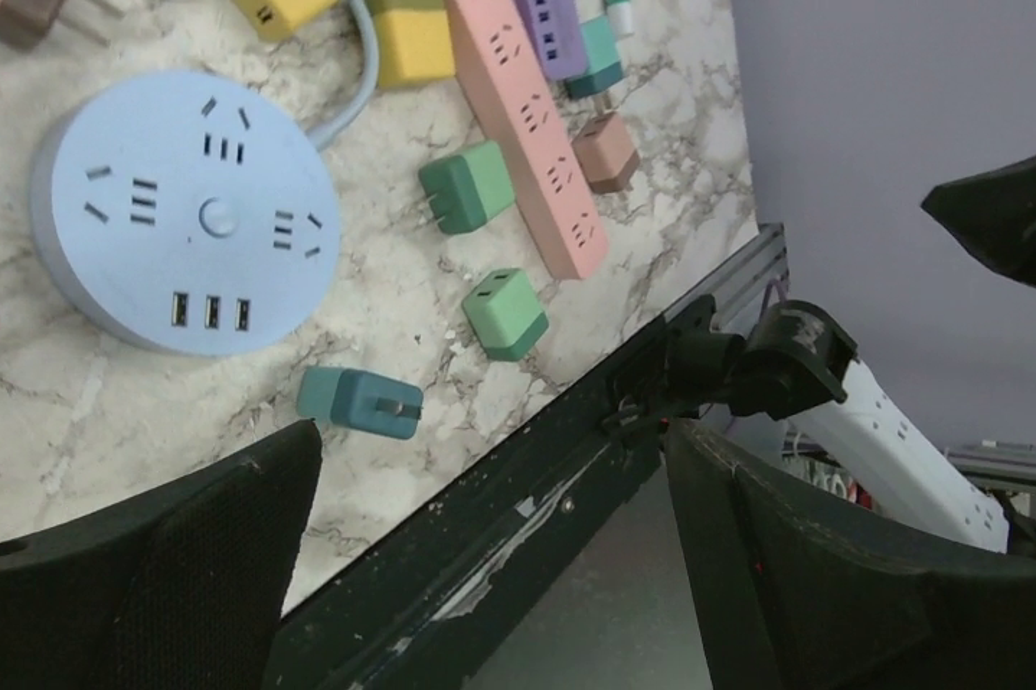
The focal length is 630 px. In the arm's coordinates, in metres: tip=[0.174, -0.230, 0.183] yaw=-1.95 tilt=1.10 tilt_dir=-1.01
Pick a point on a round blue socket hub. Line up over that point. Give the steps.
Round blue socket hub: pixel (188, 209)
Spot straight below the gripper: (187, 379)
Offset right in the image ≈ -0.009 m
Offset up in the image ≈ 0.066 m
Image right, in the arm's axes = (cos(yaw), sin(yaw)) = (cos(-1.95), sin(-1.95)) = (-0.370, -0.929)
Image up, in the arm's axes = (-sin(yaw), cos(yaw)) = (0.929, -0.370)
Move = offset right · image right + offset up · image up = -0.009 · (-0.370, -0.929) + 0.066 · (0.929, -0.370) = (0.065, -0.016) m
Goal = tip + move = (0.174, -0.230) + (0.065, -0.016) = (0.239, -0.246) m
Length of the move = √(0.065² + (-0.016)²) = 0.067 m
Lined up before moving (within 0.02 m)? 0.067 ≥ 0.02, so no
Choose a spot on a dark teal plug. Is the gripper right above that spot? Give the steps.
Dark teal plug: pixel (359, 401)
Spot straight below the gripper: (187, 379)
Offset right in the image ≈ 0.054 m
Offset up in the image ≈ -0.011 m
Image right, in the arm's axes = (cos(yaw), sin(yaw)) = (cos(-1.95), sin(-1.95)) = (-0.370, -0.929)
Image up, in the arm's axes = (-sin(yaw), cos(yaw)) = (0.929, -0.370)
Move = offset right · image right + offset up · image up = 0.054 · (-0.370, -0.929) + (-0.011) · (0.929, -0.370) = (-0.030, -0.046) m
Goal = tip + move = (0.174, -0.230) + (-0.030, -0.046) = (0.144, -0.276) m
Length of the move = √((-0.030)² + (-0.046)²) = 0.055 m
Lined up (within 0.02 m)? 0.055 ≥ 0.02, so no
